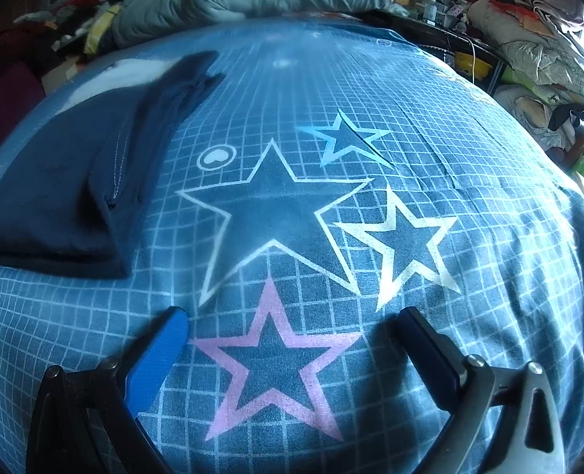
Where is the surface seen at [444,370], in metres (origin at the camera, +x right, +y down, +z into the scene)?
(0.051, 0.044, 0.063)

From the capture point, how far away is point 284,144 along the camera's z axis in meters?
0.173

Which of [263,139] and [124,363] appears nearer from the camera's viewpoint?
[124,363]

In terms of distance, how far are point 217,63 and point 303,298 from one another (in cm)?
40.4

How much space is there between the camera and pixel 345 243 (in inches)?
4.98

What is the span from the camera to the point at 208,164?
0.163 meters

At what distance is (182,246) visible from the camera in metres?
0.130

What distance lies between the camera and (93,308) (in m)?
0.105

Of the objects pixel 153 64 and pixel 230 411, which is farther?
pixel 153 64

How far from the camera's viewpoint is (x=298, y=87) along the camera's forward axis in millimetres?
240

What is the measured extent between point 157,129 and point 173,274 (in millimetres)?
120

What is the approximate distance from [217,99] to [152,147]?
0.113m

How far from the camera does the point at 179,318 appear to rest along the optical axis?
10.0cm

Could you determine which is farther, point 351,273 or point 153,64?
point 153,64

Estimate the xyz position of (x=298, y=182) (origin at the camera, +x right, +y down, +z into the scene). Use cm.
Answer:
(0.4, -3.4, 15.1)

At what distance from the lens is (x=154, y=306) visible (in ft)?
0.368

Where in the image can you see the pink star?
[272, 361]
